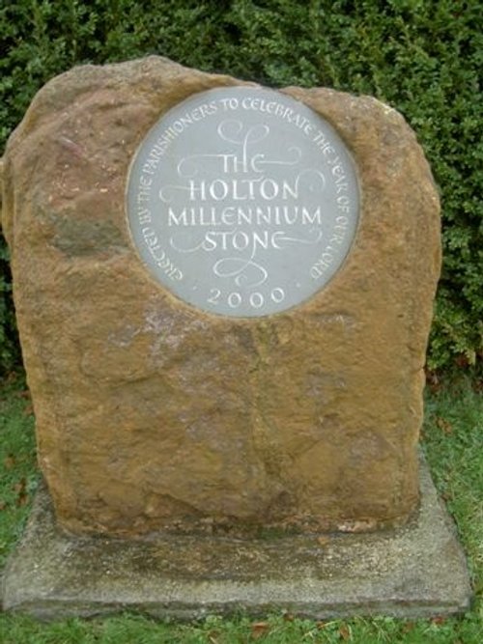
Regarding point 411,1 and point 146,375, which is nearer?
point 146,375

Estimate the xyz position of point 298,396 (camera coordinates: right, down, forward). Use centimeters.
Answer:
(19, 24, 292)

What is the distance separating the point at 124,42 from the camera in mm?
4125

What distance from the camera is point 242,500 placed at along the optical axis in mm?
3059

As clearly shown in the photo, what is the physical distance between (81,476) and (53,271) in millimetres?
720

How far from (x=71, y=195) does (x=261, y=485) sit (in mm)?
1149

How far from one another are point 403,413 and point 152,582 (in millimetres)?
995

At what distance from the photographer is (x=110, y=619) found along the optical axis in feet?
9.20

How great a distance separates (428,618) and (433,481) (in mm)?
808

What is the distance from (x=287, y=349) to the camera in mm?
2867

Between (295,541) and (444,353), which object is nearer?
(295,541)

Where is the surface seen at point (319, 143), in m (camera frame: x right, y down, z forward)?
(0.25, -0.58, 2.89)

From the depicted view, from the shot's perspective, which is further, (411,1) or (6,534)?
(411,1)

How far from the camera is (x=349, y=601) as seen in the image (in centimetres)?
280

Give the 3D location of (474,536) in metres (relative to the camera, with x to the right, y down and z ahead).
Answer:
(0.84, 0.77, 3.22)

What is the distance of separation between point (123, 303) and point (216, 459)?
2.02ft

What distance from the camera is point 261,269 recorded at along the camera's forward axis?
9.57 feet

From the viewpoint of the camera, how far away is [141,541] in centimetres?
310

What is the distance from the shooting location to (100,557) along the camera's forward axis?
3006 millimetres

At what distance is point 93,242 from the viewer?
9.23 feet

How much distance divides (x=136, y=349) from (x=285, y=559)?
864mm
